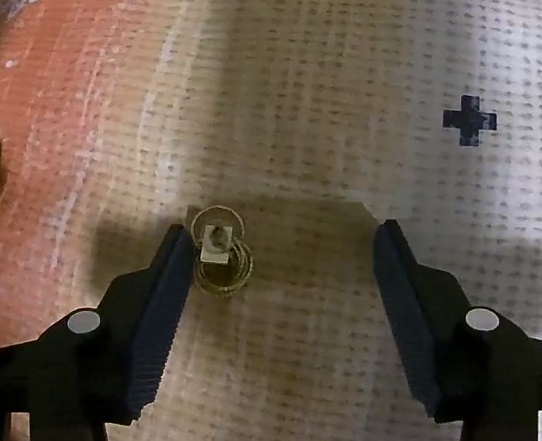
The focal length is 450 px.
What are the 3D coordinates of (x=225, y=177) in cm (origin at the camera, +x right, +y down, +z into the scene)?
(-1.3, -1.2, 13.1)

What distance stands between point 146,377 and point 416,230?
0.256 ft

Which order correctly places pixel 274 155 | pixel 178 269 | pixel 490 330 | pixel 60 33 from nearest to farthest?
pixel 490 330 < pixel 178 269 < pixel 274 155 < pixel 60 33

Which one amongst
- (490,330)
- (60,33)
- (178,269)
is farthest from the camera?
(60,33)

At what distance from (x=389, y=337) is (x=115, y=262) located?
8.2 centimetres

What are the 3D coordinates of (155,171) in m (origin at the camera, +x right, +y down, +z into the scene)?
(-0.036, -0.014, 0.135)

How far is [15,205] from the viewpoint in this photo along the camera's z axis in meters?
0.141

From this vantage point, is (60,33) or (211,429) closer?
(211,429)

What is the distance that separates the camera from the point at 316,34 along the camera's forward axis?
0.133m

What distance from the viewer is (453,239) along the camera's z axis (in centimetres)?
11.6

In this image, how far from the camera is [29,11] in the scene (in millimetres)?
159

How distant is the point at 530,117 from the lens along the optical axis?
116mm

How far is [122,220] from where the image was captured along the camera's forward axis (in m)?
0.134

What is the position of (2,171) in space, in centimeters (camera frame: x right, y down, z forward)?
(-10.0, -1.4, 14.5)

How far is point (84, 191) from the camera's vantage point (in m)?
0.138

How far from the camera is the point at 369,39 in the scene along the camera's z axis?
0.426 feet

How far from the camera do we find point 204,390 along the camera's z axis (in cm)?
12.1

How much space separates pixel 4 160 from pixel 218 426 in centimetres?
11.8

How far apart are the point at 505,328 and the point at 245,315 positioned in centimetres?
7.0

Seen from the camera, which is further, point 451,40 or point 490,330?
point 451,40

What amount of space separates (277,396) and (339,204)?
0.184ft

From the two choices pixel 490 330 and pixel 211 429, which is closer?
pixel 490 330
